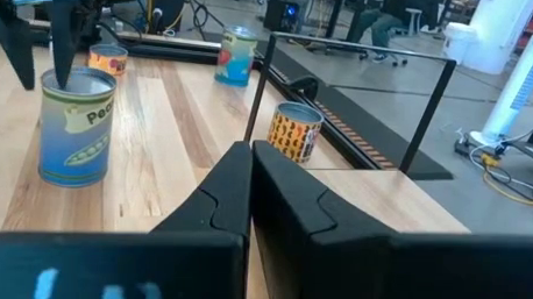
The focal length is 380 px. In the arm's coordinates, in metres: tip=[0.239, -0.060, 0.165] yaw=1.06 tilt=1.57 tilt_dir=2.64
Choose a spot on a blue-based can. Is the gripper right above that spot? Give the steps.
Blue-based can: pixel (77, 105)
Spot straight below the gripper: below the picture
Offset right in the picture: about -0.115 m
Offset up in the picture: about 0.207 m
Picture right, in the arm's axes = (cos(yaw), sin(yaw)) = (cos(1.06), sin(1.06)) = (0.489, 0.872)
Picture up, in the arm's axes = (-sin(yaw), cos(yaw)) = (-0.872, 0.489)
Move = offset right * picture right + offset up * picture up = -0.115 * (0.489, 0.872) + 0.207 * (-0.872, 0.489) = (-0.237, 0.001) m
New position = tip + move = (0.239, -0.060) + (-0.237, 0.001) = (0.002, -0.059) m
Distance to move = sqrt((-0.237)^2 + 0.001^2) = 0.237 m
Lined up (within 0.02 m)? 0.237 >= 0.02, so no
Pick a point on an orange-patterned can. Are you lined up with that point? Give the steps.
Orange-patterned can: pixel (297, 119)
Spot straight below the gripper: below the picture
Offset right in the picture: about 0.116 m
Offset up in the picture: about 0.339 m
Picture right, in the arm's axes = (cos(yaw), sin(yaw)) = (cos(1.06), sin(1.06)) = (0.489, 0.872)
Picture up, in the arm's axes = (-sin(yaw), cos(yaw)) = (-0.872, 0.489)
Move = offset right * picture right + offset up * picture up = 0.116 * (0.489, 0.872) + 0.339 * (-0.872, 0.489) = (-0.239, 0.267) m
New position = tip + move = (0.239, -0.060) + (-0.239, 0.267) = (0.000, 0.207) m
Distance to move = sqrt((-0.239)^2 + 0.267^2) = 0.358 m
Lined up (within 0.02 m)? 0.358 >= 0.02, so no
